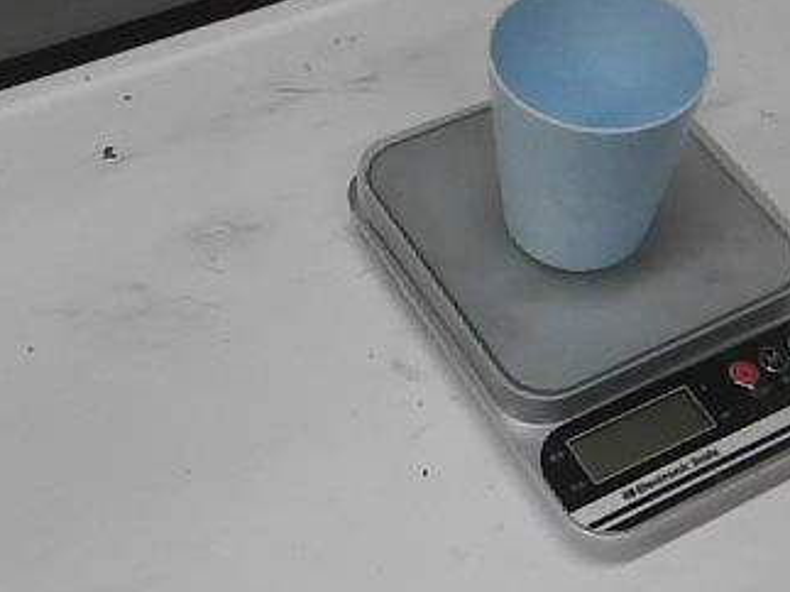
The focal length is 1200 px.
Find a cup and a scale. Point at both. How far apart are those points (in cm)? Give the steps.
Cup: pixel (598, 59), depth ≈ 43.2 cm
Scale: pixel (661, 385), depth ≈ 45.2 cm
Offset in the image plane ≈ 11.8 cm
Depth offset = 45.2 − 43.2 = 2.0 cm
Distance = √(offset in the image plane² + depth offset²) = √(11.8² + 2.0²) = 12.0 cm
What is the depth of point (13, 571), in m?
0.42
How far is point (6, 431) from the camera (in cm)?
45.0
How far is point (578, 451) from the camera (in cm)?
43.4
